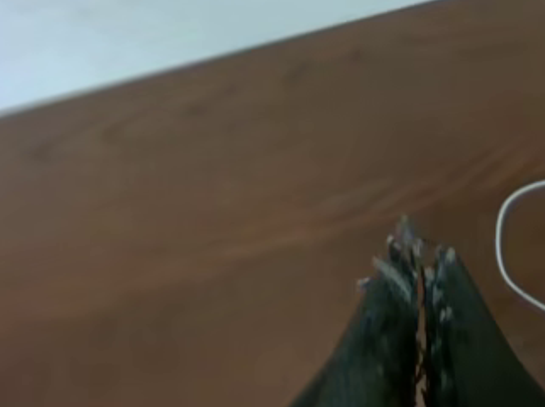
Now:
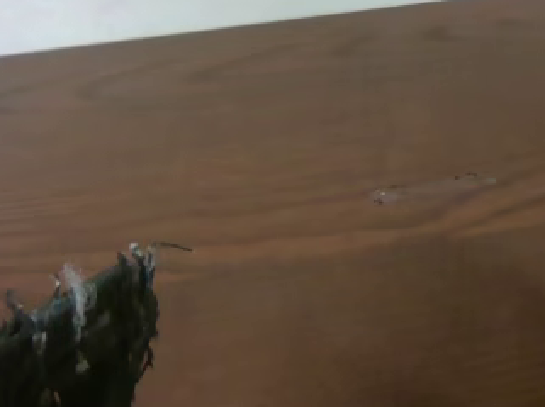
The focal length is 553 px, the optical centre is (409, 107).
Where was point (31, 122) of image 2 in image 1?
[80, 166]
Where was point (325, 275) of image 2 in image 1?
[302, 255]
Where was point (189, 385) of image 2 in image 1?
[240, 326]
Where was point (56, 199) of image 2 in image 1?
[123, 225]
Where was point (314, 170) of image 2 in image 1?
[285, 184]
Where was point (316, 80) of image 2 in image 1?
[275, 108]
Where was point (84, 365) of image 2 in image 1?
on the gripper
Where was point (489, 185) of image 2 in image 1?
[394, 184]
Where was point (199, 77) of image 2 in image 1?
[190, 113]
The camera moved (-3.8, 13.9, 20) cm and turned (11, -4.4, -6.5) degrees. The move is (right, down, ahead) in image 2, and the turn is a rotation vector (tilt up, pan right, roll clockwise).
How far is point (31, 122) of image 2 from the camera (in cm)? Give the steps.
Match in image 1: (80, 166)
Lens distortion: small
Corrected for the turn = (80, 166) rotated by (-11, 4.4, 6.5) degrees = (115, 236)
Shift in y = 236 - 122 = 114 px
Pixels from centre = 236 - 107 = 129 px
Depth = (focal length × move down - pixels from centre × move ahead) / shift = (553 × 13.9 - 129 × 20) / 114 = (7686.7 - 2580) / 114 = 5106.7 / 114 = 44.8 cm
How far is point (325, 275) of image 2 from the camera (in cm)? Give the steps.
Match in image 1: (302, 255)
Lens distortion: small
Corrected for the turn = (302, 255) rotated by (-11, 4.4, 6.5) degrees = (316, 361)
Shift in y = 361 - 275 = 86 px
Pixels from centre = 361 - 107 = 254 px
Depth = (focal length × move down - pixels from centre × move ahead) / shift = (553 × 13.9 - 254 × 20) / 86 = (7686.7 - 5080) / 86 = 2606.7 / 86 = 30.3 cm
